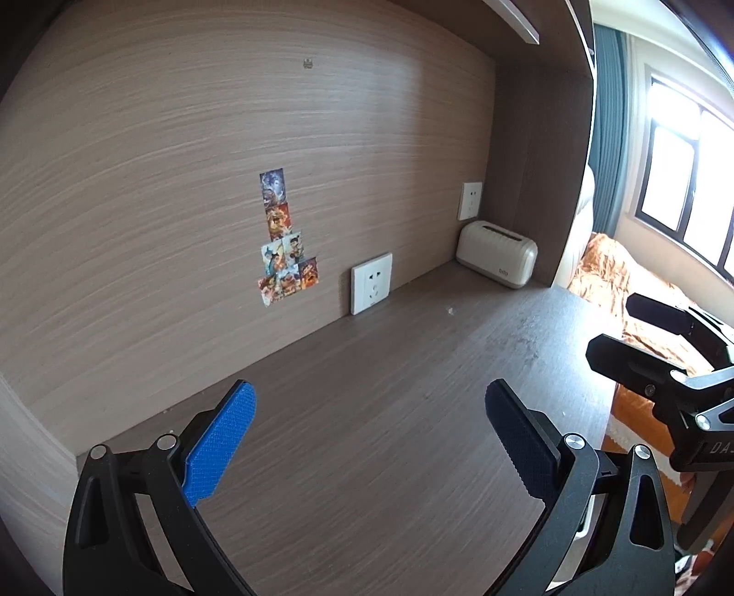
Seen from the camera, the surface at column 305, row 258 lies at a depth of 350 millimetres.
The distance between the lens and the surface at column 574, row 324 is 448 millimetres.
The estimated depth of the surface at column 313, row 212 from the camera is 326 millimetres.
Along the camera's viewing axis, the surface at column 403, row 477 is 246 millimetres out.
